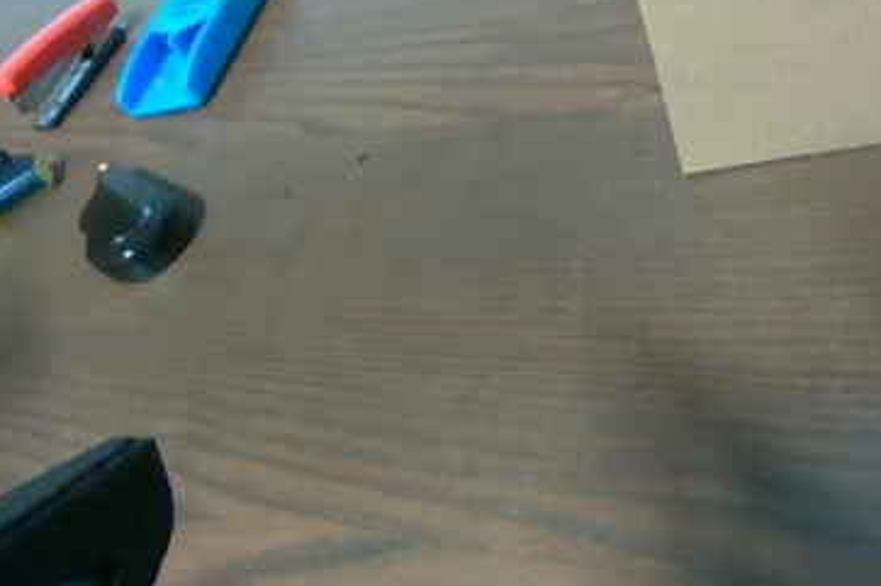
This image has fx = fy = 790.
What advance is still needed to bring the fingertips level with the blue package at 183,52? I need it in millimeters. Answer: That'd be 366 millimeters.
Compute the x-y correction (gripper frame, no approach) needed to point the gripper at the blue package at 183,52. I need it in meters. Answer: You'd move 0.198 meters to the left and 0.034 meters down.
